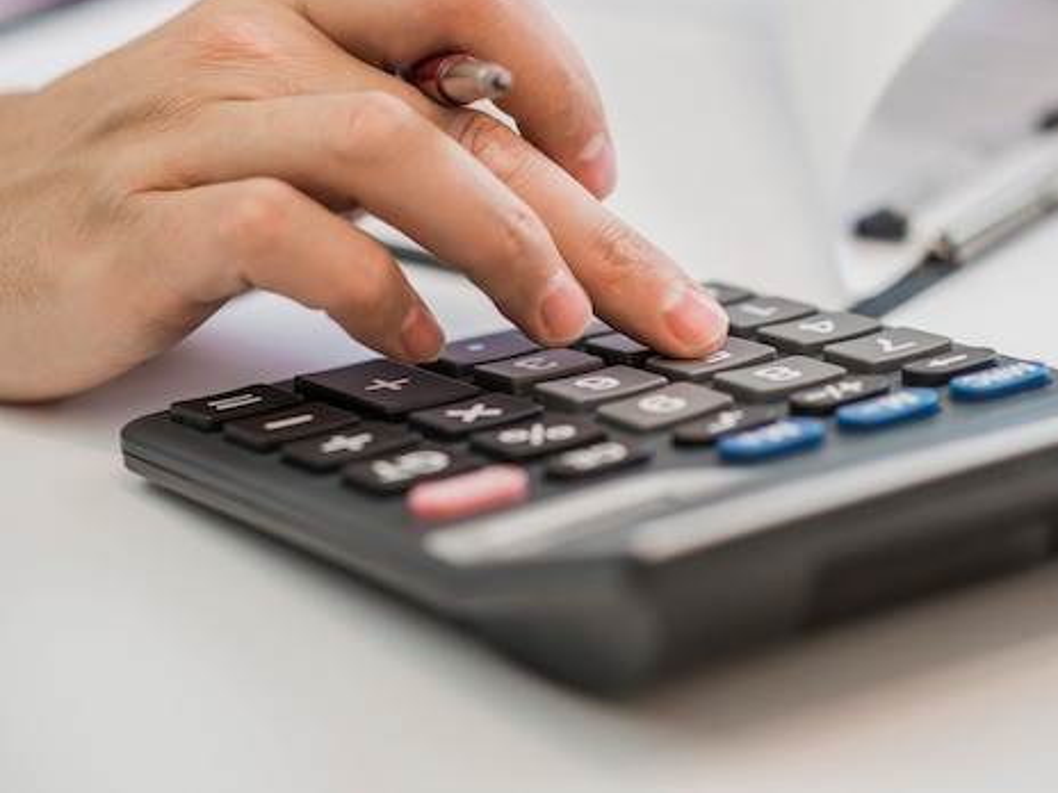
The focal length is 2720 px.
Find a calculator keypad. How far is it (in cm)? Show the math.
Pixel: (600, 409)
Opposite edges: (183, 422), (1045, 368)
Size in pixels = √((1045 - 183)² + (422 - 368)²) = 864 px
Actual size ≈ 12.5 cm
Depth = focal length · actual size / size in pixels = 2720 · 12.5 / 864 = 39.4 cm
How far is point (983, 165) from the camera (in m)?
0.573
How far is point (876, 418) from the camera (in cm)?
37.8
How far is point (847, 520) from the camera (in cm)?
34.5
